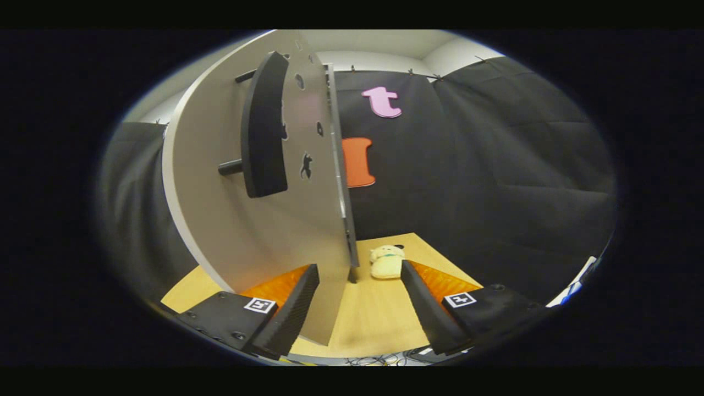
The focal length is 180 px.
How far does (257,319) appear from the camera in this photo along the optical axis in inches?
2.14

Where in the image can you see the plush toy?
[387,262]

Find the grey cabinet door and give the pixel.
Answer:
(259, 231)
